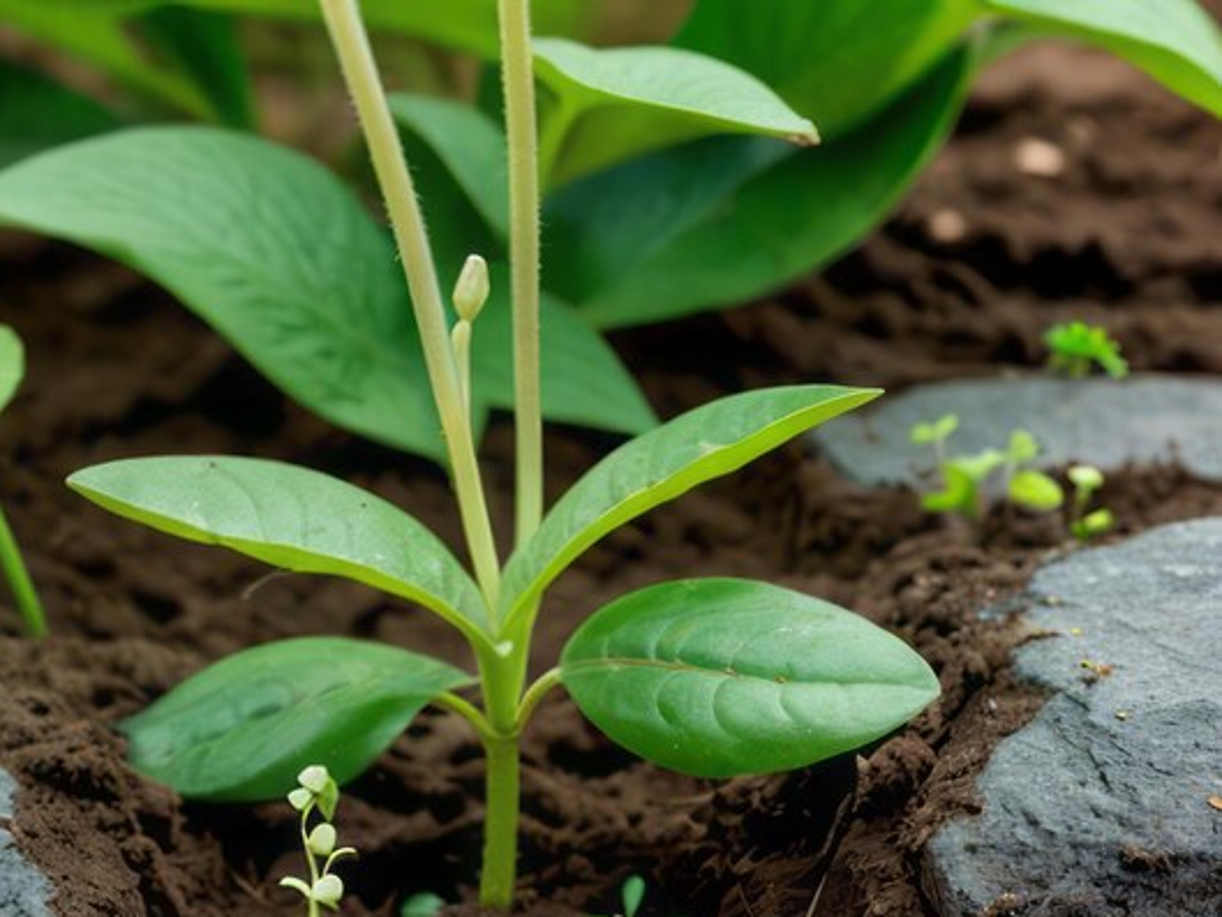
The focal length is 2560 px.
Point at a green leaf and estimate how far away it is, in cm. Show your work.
Position in the image: (289, 523)
Edges: (86, 467), (474, 587)
Apparent size = √((474 - 86)² + (587 - 467)²) = 406 px
Physical size ≈ 6.8 cm
Distance from the camera = focal length · physical size / apparent size = 2560 · 6.8 / 406 = 42.9 cm
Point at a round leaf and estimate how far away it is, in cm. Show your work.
Position in the image: (740, 675)
Edges: (560, 666), (934, 689)
Apparent size = √((934 - 560)² + (689 - 666)²) = 375 px
Physical size ≈ 6.3 cm
Distance from the camera = focal length · physical size / apparent size = 2560 · 6.3 / 375 = 43.0 cm
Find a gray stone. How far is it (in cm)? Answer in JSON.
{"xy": [1103, 758], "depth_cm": 43.1}
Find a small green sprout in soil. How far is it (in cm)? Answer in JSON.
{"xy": [319, 885], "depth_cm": 43.6}
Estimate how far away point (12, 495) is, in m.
0.608
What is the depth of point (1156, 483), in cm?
53.7
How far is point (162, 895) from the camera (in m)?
0.468
